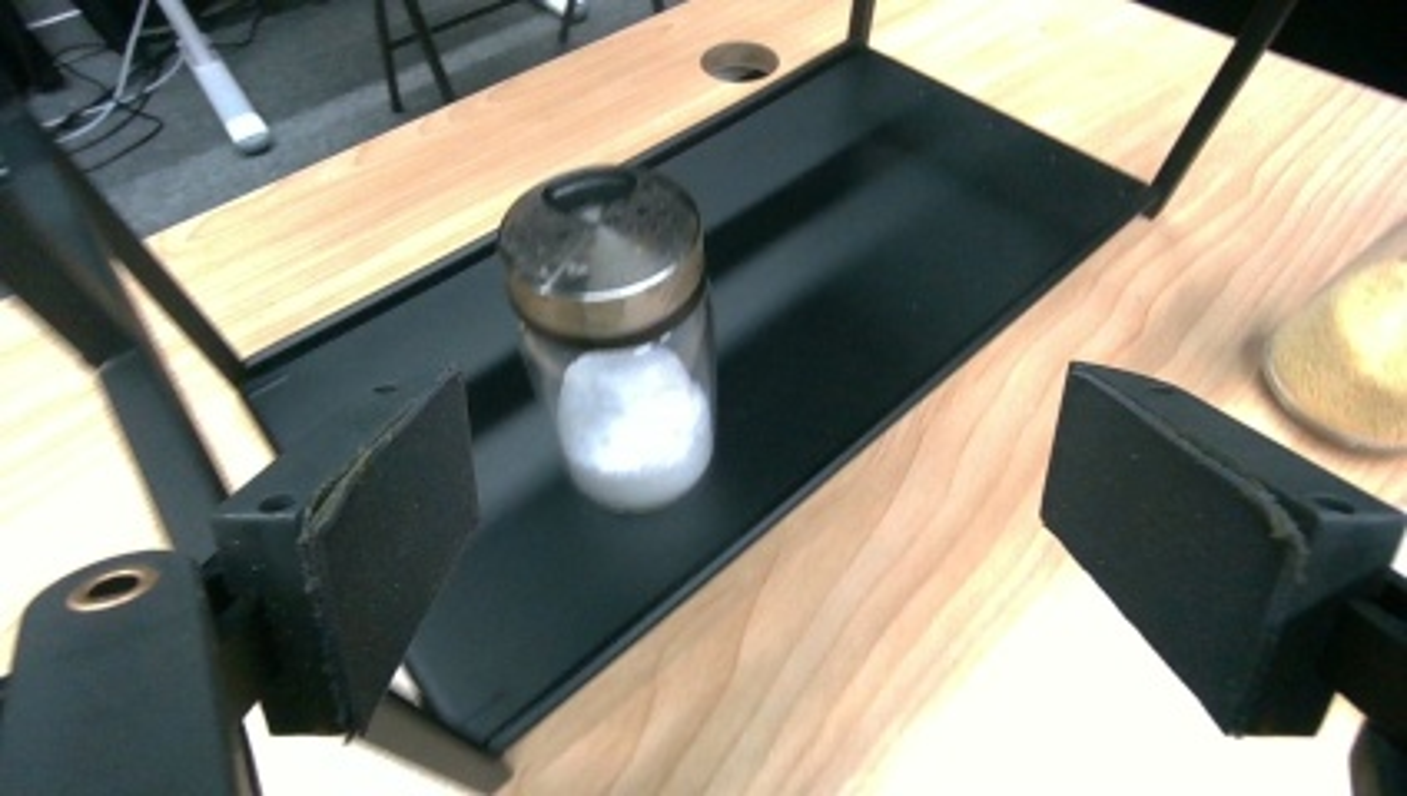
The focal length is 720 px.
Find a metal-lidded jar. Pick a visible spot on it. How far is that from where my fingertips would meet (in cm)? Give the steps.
Where the fingertips would meet: pixel (765, 446), depth ≈ 11.4 cm
Metal-lidded jar: pixel (602, 230), depth ≈ 18.9 cm
Forward = object depth − fingertip depth = 18.9 − 11.4 = 7.5 cm
Right of the fingertips ≈ -3.6 cm
Down from the fingertips ≈ -5.2 cm
Straight-line distance = √(forward² + right² + down²) = √(7.5² + (-3.6)² + (-5.2)²) = 9.8 cm
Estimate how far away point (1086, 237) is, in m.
0.323
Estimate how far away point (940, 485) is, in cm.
24.7
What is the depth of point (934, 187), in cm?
34.5
